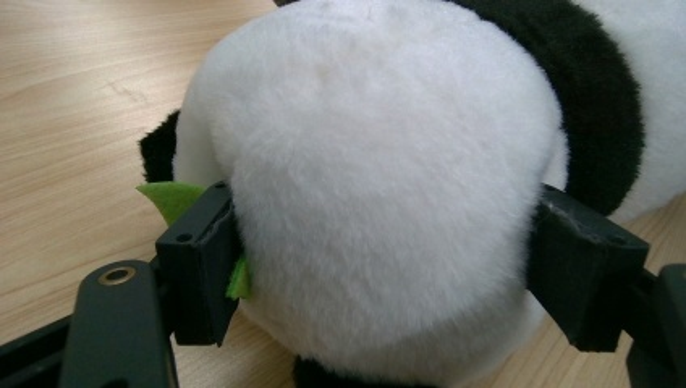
[request] Estimate the camera's range to the point @ (170, 198). [centimetres]
[reply] about 9.8 centimetres
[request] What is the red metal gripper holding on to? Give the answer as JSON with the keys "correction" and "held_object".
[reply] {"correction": "The gripper is black, not red.", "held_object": "plush toy"}
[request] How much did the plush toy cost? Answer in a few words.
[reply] Can't tell from the photo.
[request] Am I right that the spot at (437, 104) is closer to the camera than the spot at (127, 84), or not?
[reply] yes
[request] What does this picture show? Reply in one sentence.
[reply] A black gripper is holding a fuzzy black-and-white stuffed toy, with bits of green at its side, over a light wooden surface.
